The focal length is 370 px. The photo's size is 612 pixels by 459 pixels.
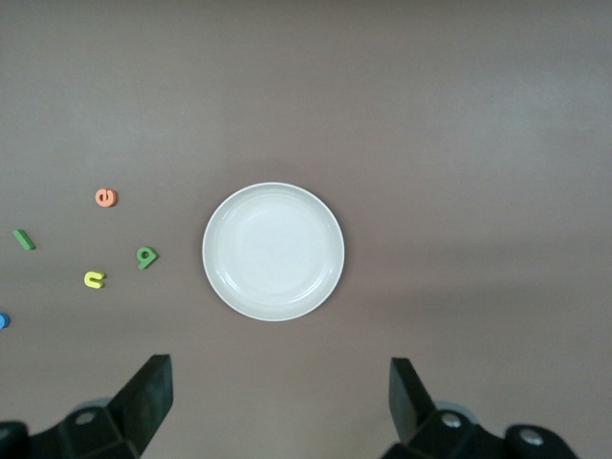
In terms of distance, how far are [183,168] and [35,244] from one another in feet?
0.807

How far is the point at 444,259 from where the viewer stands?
0.547m

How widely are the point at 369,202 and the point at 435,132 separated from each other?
13.4 cm

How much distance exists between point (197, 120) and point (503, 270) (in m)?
0.496

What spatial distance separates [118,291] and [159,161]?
204 millimetres

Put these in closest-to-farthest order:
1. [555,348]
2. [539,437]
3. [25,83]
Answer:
[539,437]
[25,83]
[555,348]

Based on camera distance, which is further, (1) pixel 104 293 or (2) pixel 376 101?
(1) pixel 104 293

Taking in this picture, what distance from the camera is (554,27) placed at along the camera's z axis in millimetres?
501

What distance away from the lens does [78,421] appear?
10.2 centimetres

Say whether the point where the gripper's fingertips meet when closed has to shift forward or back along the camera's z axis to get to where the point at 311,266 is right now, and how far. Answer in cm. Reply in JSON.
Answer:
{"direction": "forward", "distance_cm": 37.8}

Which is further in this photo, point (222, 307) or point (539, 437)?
point (222, 307)

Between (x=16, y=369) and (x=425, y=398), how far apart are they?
679 mm

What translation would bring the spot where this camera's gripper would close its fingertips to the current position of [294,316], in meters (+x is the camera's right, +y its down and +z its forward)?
(-0.010, 0.063, 0.372)

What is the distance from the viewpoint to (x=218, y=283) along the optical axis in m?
0.529

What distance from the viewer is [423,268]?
549 millimetres

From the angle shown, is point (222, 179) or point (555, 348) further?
point (555, 348)

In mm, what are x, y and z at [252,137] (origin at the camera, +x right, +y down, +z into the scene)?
(-78, -131, 517)

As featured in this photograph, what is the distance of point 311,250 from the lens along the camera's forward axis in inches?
21.20

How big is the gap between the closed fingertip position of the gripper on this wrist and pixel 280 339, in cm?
41.4

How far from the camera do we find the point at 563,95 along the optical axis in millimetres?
515

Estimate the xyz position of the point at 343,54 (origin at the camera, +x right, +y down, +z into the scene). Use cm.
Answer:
(4.8, -24.0, 50.2)

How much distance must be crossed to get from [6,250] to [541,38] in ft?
2.680

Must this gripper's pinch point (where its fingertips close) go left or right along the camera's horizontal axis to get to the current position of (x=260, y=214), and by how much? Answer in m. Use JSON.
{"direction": "left", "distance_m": 0.058}

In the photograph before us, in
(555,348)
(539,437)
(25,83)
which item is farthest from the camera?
(555,348)

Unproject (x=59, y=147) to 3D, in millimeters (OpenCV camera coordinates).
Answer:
(-349, -117, 515)

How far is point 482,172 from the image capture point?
52.9 cm

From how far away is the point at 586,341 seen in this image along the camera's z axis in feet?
1.870
